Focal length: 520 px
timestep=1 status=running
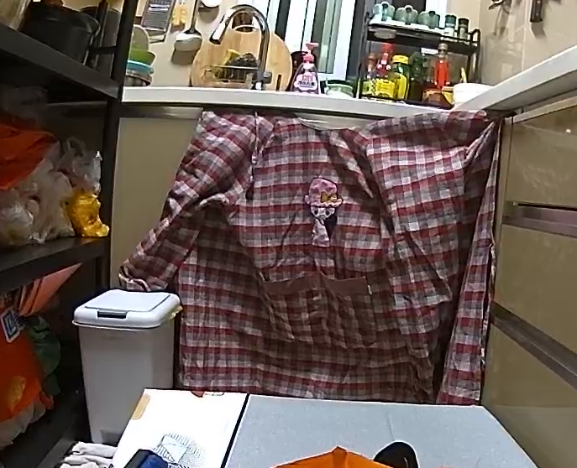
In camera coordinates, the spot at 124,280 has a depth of 119 centimetres.
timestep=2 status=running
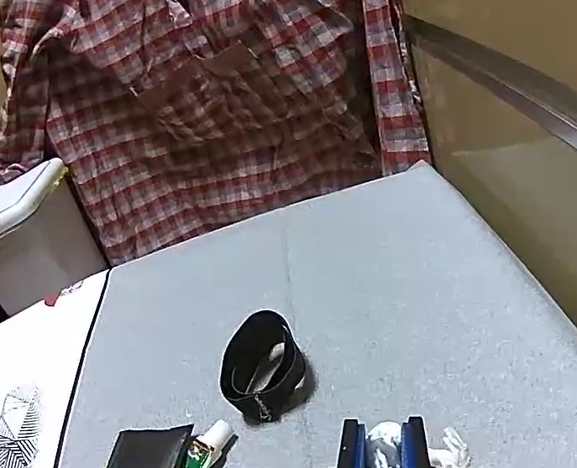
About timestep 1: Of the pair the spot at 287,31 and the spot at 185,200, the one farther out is the spot at 287,31.
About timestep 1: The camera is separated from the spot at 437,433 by 62 centimetres.
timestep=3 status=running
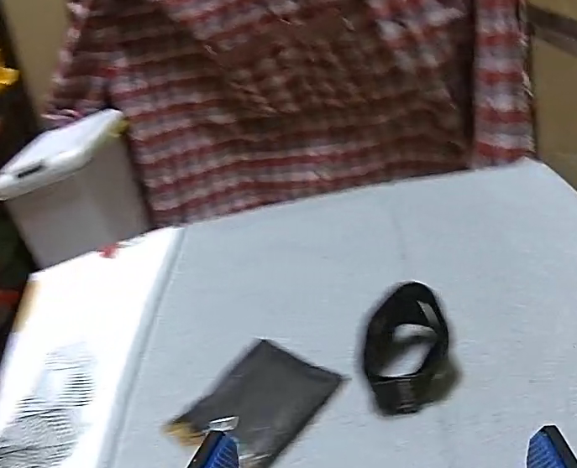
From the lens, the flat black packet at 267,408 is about 28 centimetres away.
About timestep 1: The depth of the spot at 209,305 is 121 centimetres.
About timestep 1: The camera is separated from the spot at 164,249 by 120 centimetres.
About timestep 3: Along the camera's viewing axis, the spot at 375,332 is 26 centimetres out.
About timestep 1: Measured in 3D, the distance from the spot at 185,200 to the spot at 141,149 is 19 centimetres.
